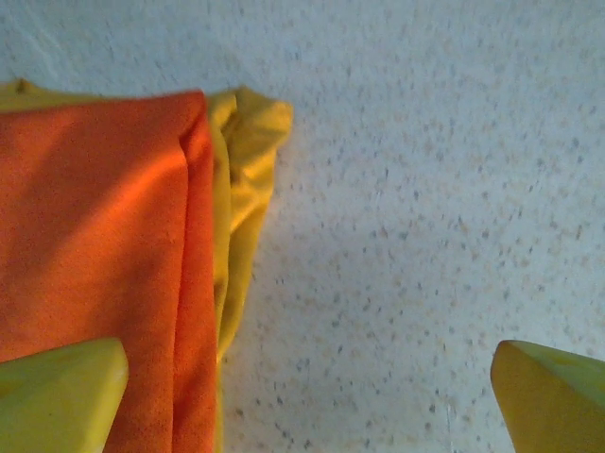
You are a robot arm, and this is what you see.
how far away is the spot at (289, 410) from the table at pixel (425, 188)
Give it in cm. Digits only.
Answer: 12.8
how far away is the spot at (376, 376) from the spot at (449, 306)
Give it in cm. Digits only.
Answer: 4.7
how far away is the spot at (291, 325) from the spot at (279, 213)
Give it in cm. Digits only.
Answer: 5.8
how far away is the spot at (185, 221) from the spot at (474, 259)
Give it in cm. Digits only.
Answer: 13.5
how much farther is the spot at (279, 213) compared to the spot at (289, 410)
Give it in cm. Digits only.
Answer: 4.0
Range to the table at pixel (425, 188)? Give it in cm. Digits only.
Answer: 19.6
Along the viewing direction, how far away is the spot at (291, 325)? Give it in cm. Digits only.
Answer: 16.8
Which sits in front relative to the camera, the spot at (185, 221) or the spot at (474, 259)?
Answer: spot at (185, 221)
